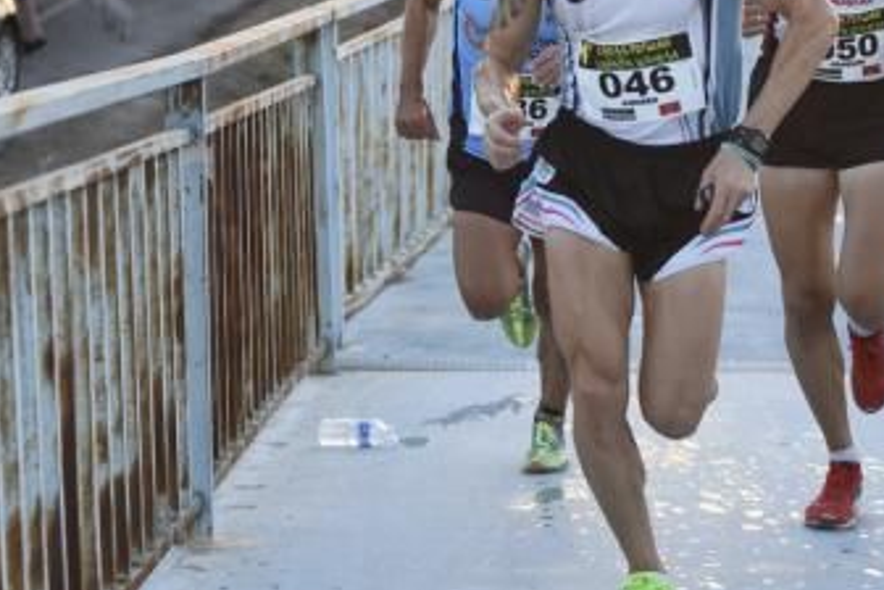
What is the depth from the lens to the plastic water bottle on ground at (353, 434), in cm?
774.6
